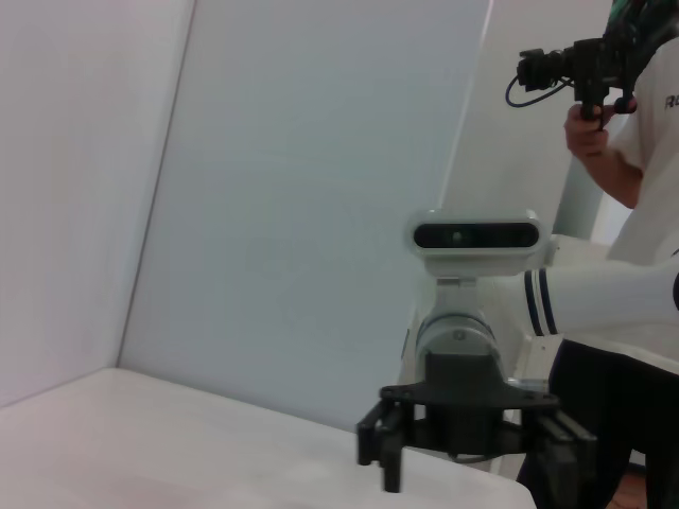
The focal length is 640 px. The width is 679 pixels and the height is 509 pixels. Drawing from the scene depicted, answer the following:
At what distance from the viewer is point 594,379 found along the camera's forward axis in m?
1.15

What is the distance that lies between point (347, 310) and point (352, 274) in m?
0.05

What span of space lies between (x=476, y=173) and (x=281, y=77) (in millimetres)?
1070

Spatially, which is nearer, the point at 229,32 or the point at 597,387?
the point at 229,32

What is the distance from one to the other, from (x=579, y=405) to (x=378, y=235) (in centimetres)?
57.9

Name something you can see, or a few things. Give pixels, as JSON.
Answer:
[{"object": "person", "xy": [637, 159]}]

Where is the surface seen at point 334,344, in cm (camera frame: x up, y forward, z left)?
(-11.6, 86.4, -0.3)

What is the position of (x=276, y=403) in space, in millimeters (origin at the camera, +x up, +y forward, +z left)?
(-196, 869, 76)

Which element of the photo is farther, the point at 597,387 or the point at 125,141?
the point at 597,387

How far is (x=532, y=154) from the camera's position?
5.920 ft

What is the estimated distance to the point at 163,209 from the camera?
87.7cm

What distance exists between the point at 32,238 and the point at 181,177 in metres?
0.27

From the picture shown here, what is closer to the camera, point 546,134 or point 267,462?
point 267,462

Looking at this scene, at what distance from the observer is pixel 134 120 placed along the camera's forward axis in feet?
2.56

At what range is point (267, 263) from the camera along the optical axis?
867mm

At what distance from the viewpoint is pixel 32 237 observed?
2.087 feet

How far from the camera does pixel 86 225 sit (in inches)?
28.66

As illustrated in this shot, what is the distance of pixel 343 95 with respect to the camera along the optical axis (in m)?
0.85
